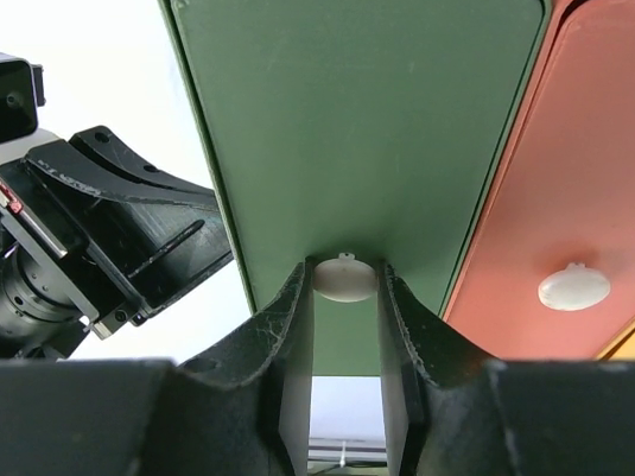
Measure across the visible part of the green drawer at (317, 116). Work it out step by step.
Real span ≈ 6.9 cm
Edge pixels: (196, 116), (512, 116)
Span in the image = 512 − 196 = 316 px
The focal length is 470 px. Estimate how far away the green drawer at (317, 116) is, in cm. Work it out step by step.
Distance from the camera = focal length × real span ÷ span in the image = 470 × 6.9 ÷ 316 = 10.3 cm
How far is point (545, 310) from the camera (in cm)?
16.6
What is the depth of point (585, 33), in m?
0.09
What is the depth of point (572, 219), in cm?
12.7
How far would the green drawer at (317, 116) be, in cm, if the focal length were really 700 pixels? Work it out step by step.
Distance from the camera = focal length × real span ÷ span in the image = 700 × 6.9 ÷ 316 = 15.3 cm
